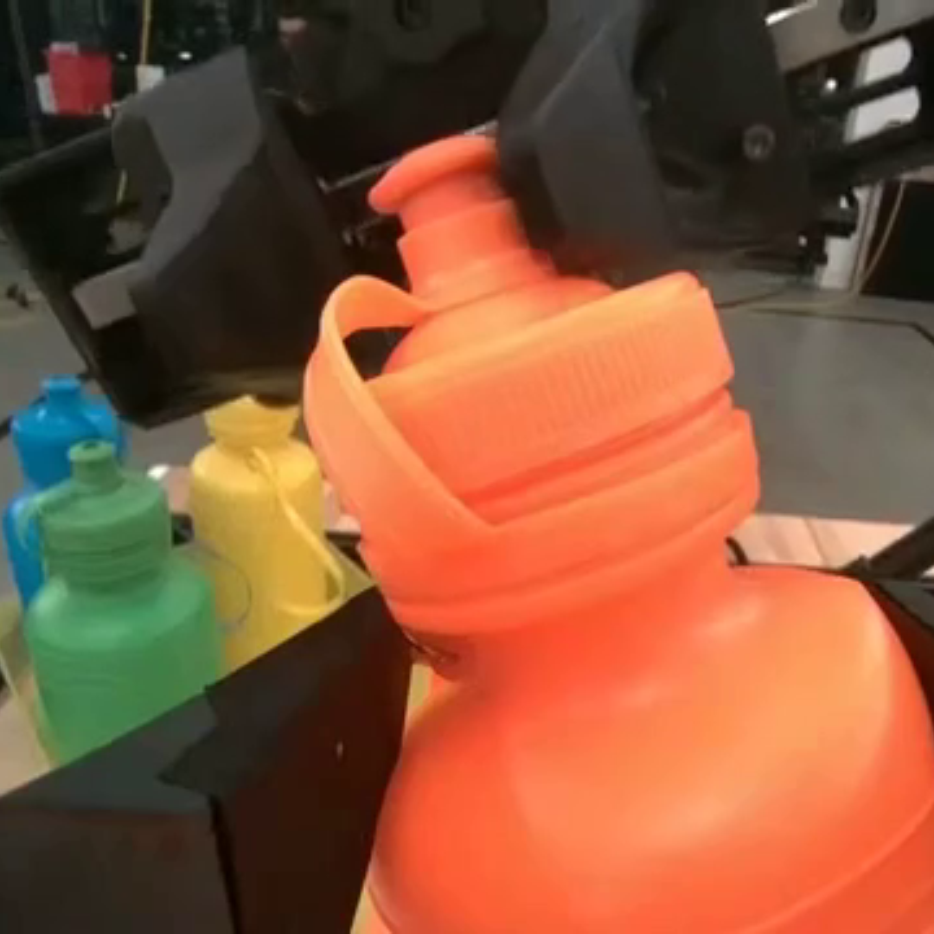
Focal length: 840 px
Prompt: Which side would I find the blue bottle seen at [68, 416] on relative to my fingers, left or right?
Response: Left.

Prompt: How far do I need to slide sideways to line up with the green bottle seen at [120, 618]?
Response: Left: 19.1 cm.

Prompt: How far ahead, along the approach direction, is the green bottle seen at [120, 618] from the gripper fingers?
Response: 19.5 cm.

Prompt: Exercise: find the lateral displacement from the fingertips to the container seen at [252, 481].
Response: Left: 17.7 cm.

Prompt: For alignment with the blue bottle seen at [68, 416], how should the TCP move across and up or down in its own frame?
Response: Left: 24.7 cm; down: 5.1 cm.

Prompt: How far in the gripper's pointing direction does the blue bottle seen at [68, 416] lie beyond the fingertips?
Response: 27.8 cm.

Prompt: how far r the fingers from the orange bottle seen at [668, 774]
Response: 3.3 cm.

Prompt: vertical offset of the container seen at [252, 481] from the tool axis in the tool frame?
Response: Down: 9.5 cm.

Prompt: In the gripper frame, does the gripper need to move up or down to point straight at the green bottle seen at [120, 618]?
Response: Down.

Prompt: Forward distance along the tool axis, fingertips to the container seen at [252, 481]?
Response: 30.9 cm.

